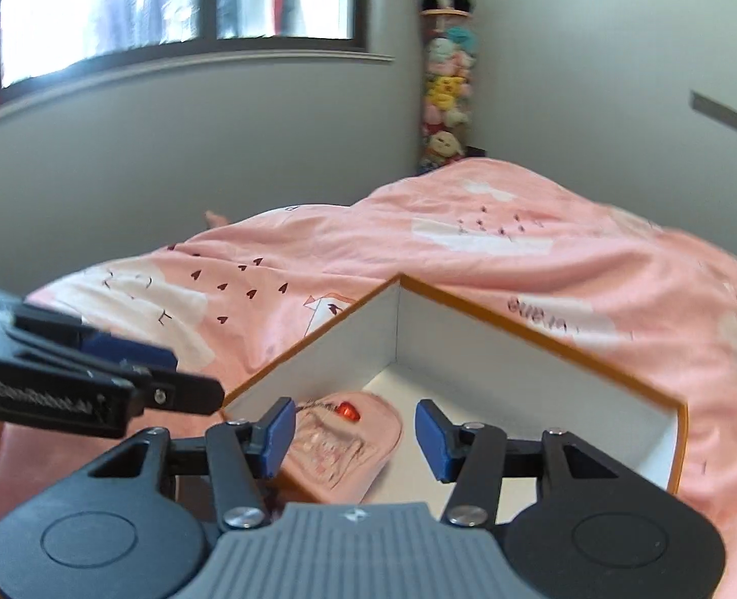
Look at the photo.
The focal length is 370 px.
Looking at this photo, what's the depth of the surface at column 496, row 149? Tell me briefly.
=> It's roughly 1.90 m from the lens.
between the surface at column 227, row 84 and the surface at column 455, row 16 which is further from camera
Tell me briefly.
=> It's the surface at column 455, row 16.
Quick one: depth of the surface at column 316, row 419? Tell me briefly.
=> Roughly 0.29 m.
